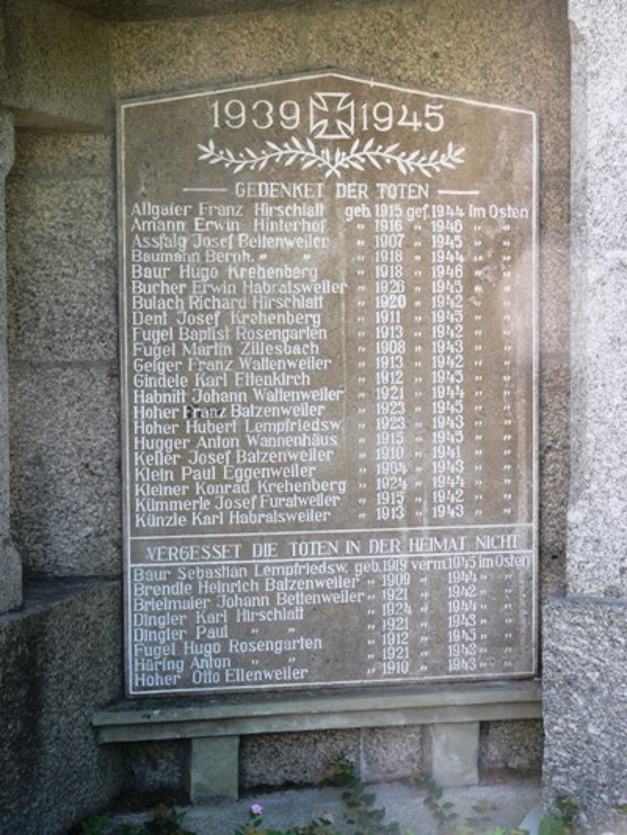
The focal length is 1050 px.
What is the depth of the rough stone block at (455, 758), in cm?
389.5
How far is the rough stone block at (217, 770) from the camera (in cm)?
380.9
